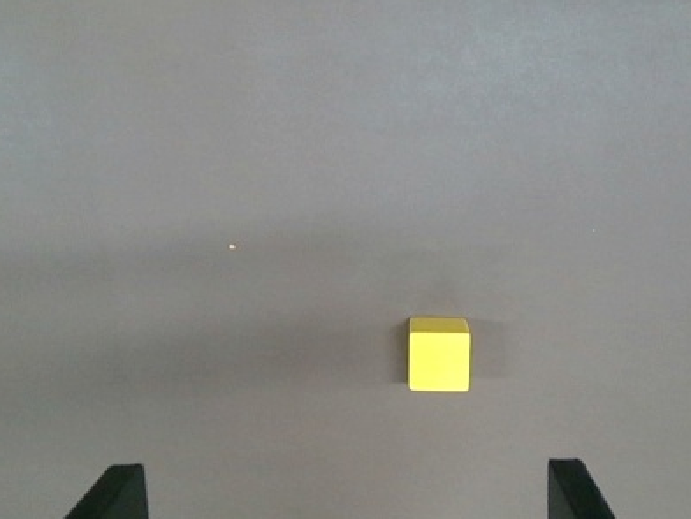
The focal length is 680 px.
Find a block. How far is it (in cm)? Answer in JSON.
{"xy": [440, 354], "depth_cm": 55.4}
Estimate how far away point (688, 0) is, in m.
0.56
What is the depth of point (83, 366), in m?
0.61
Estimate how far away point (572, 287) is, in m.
0.59
